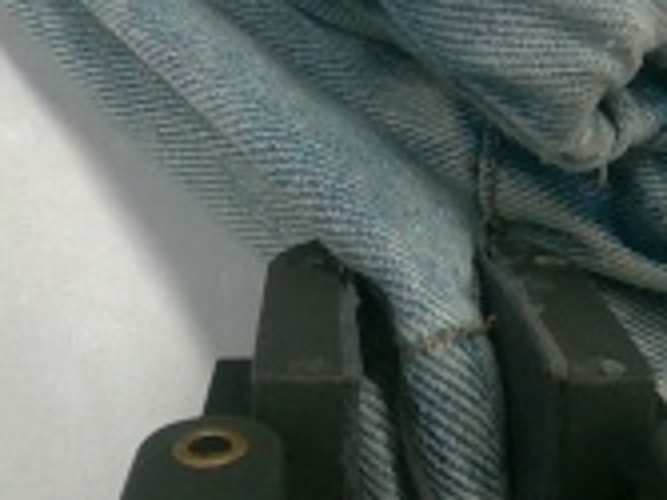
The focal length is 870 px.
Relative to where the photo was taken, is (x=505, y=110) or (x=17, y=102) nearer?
(x=505, y=110)

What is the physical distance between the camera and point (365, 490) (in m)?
0.083

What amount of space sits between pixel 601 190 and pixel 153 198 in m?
0.062

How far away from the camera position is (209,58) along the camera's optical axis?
0.317 ft

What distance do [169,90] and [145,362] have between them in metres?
0.034

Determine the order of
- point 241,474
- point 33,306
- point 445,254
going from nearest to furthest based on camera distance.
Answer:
point 241,474, point 445,254, point 33,306

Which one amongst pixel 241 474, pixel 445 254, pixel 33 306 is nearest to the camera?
pixel 241 474

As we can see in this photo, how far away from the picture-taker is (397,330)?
83 mm

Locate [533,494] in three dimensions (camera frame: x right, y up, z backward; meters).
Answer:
(0.017, -0.021, -0.074)

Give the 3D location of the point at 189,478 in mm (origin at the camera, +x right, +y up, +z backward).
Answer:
(-11, -17, -63)

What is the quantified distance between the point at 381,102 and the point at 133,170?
46 mm

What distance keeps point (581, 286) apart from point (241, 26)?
0.049 m

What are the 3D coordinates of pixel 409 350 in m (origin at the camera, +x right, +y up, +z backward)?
(0.007, -0.010, -0.082)

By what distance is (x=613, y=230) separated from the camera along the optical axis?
0.334ft

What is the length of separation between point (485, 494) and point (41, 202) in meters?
0.077

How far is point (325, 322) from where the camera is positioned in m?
0.078

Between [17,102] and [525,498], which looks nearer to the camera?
[525,498]

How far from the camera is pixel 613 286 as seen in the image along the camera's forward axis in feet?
0.325

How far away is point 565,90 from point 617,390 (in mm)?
30

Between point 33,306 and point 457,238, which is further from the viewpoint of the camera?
point 33,306

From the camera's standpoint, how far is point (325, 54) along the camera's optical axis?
10.1 cm

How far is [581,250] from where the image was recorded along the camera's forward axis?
0.097 m

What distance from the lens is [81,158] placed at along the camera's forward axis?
0.425ft
